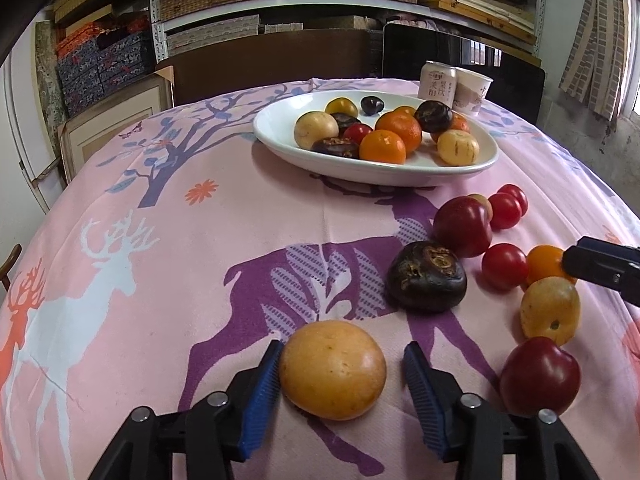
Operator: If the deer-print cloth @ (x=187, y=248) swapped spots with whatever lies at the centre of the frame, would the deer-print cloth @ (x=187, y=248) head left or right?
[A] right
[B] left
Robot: A
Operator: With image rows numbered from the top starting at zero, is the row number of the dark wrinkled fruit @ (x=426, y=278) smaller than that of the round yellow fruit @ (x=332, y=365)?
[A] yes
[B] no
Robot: A
